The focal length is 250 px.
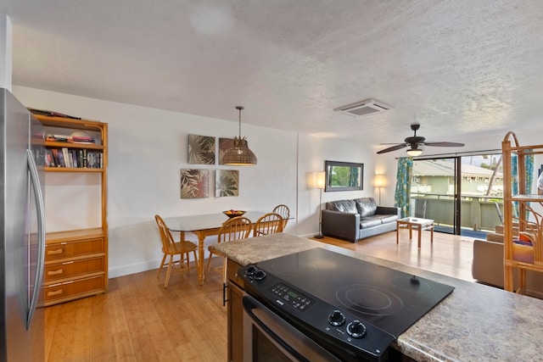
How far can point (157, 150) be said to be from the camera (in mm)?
3566

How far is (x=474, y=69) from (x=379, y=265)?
2.05 metres

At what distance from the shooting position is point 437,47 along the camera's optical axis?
1.83 metres

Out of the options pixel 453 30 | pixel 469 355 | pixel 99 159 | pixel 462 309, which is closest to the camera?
pixel 469 355

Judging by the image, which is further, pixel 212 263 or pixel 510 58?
pixel 212 263

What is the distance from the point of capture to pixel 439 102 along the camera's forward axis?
3.08 metres

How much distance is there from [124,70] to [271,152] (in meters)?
2.91

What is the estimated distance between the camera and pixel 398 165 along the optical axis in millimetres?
6902

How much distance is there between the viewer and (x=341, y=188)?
6.37 metres

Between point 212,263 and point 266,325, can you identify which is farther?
point 212,263

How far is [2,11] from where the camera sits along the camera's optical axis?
1531mm

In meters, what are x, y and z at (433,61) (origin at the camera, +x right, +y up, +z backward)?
(1.34, 0.99, -2.04)

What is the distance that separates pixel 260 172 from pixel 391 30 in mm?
3302

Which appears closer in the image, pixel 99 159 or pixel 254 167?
pixel 99 159

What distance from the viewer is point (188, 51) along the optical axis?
1950 mm

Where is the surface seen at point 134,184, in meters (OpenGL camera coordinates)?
(-1.89, -0.05, -3.40)

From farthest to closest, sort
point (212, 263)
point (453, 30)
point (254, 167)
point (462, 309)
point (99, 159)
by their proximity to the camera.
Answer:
point (254, 167)
point (212, 263)
point (99, 159)
point (453, 30)
point (462, 309)

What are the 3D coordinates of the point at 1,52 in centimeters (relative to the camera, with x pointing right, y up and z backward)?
(-173, 83, -157)

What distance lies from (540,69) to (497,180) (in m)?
4.51

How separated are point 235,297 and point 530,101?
4068 mm

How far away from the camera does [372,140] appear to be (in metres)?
6.13

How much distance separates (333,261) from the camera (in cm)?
142

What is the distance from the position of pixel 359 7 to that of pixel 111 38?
5.61 ft
